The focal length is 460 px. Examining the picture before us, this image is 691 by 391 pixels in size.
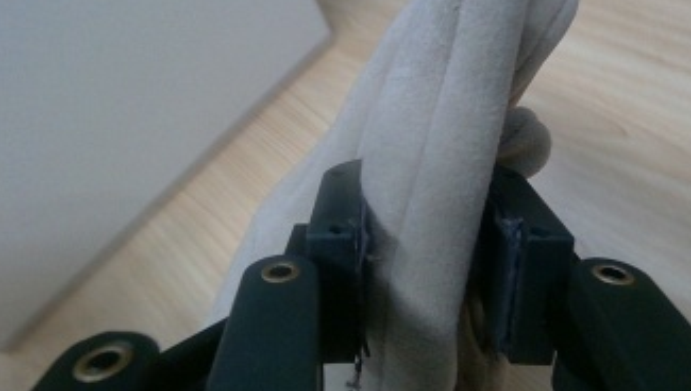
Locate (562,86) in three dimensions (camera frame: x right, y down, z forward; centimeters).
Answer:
(11.5, -5.8, 23.6)

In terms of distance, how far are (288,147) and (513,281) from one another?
0.719 ft

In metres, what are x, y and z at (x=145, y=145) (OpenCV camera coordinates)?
(-0.114, -0.029, 0.269)

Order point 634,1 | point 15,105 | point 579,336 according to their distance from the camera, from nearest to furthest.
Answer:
point 579,336 → point 15,105 → point 634,1

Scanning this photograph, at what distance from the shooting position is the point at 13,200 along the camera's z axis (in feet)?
0.781

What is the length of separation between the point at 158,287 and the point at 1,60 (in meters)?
0.130

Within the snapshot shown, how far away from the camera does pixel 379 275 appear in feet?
0.274

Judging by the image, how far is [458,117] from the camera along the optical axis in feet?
0.252

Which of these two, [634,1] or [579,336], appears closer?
[579,336]

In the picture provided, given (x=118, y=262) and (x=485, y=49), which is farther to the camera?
(x=118, y=262)

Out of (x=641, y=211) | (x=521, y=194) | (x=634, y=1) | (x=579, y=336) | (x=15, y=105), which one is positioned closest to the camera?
(x=579, y=336)

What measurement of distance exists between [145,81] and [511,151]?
0.212 m

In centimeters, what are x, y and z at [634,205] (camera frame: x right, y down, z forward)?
(12.5, 0.4, 19.2)

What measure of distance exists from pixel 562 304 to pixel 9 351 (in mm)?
309

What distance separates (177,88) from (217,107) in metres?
0.029

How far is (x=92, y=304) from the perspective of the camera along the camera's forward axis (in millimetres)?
271

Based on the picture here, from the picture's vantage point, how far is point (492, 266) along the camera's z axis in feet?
0.270

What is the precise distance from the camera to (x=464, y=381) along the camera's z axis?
0.095 meters

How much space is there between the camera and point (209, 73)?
272 mm

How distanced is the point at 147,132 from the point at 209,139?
0.038m

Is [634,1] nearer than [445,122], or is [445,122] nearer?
[445,122]

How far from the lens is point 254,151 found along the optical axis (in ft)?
0.949

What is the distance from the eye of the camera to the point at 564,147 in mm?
218
